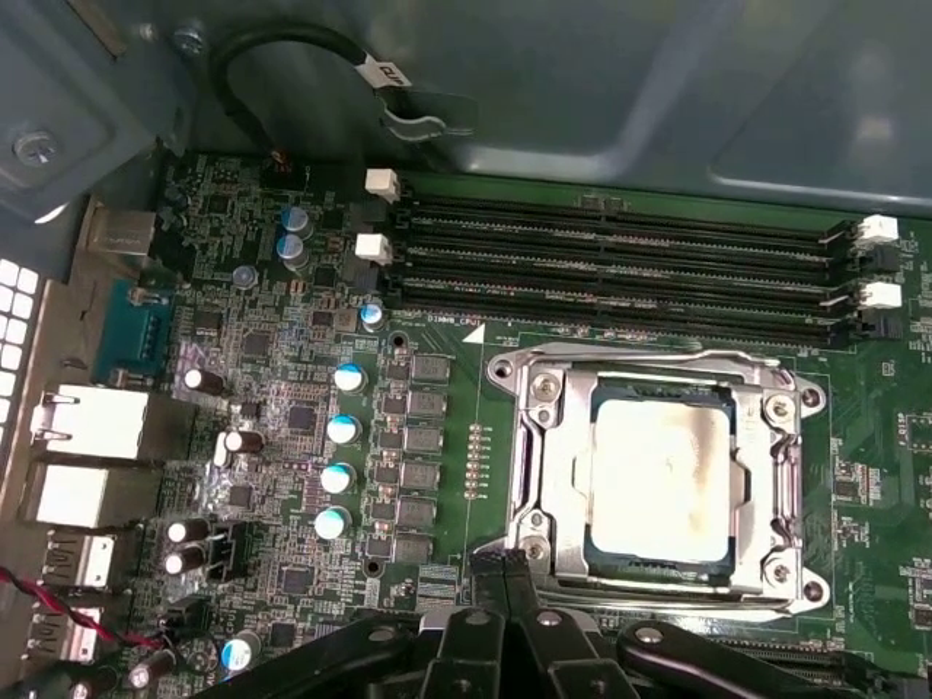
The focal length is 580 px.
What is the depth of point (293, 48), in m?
0.137
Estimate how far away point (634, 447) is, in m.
0.163
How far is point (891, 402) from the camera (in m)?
0.175
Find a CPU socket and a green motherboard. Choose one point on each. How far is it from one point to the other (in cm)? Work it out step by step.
CPU socket: at (656, 501), depth ≈ 16.1 cm
Green motherboard: at (277, 338), depth ≈ 17.6 cm
Offset in the image plane ≈ 11.9 cm
Depth offset = 17.6 - 16.1 = 1.5 cm
Straight-line distance = √(offset in the image plane² + depth offset²) = √(11.9² + 1.5²) = 12.0 cm
